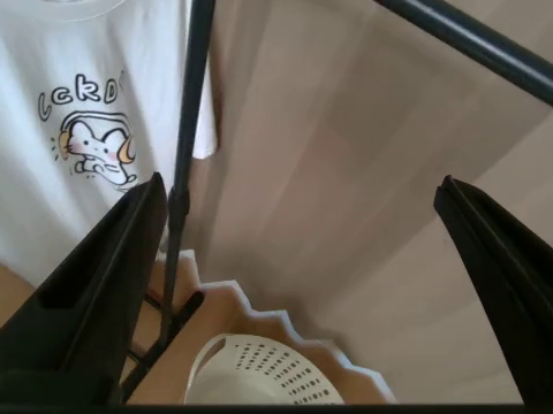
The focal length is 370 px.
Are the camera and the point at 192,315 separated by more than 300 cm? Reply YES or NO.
NO.
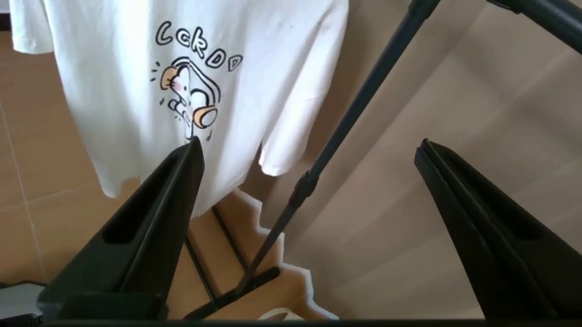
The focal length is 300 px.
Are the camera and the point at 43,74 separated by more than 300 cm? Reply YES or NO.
NO.
